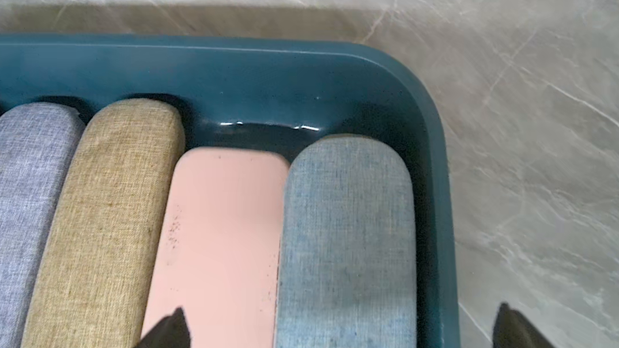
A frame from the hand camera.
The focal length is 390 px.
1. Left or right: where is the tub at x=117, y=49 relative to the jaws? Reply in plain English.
That's left.
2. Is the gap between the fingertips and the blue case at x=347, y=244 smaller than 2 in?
no
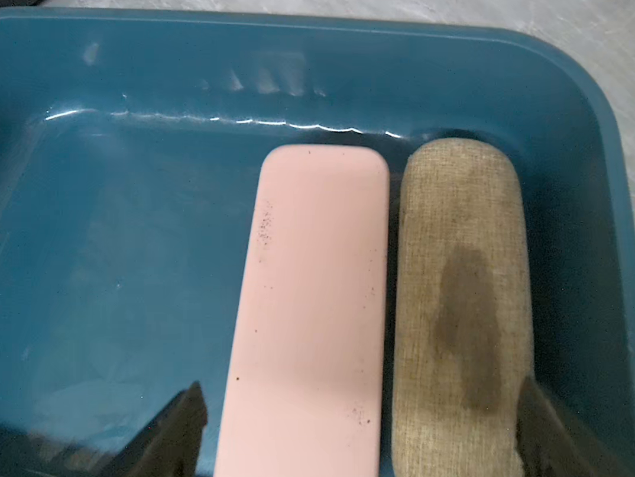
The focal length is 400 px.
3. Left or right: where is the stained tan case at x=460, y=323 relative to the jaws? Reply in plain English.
That's right.
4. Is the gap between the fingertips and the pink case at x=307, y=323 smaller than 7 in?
yes
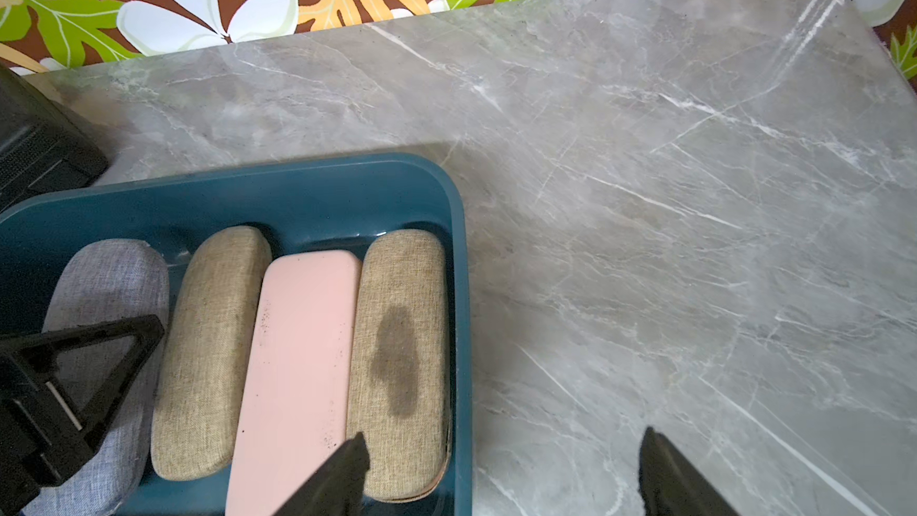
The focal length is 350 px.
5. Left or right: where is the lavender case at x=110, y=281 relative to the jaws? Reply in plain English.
That's left.
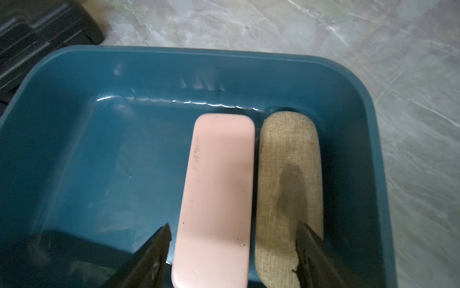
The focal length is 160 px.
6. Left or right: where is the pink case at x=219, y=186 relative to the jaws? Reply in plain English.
That's left.
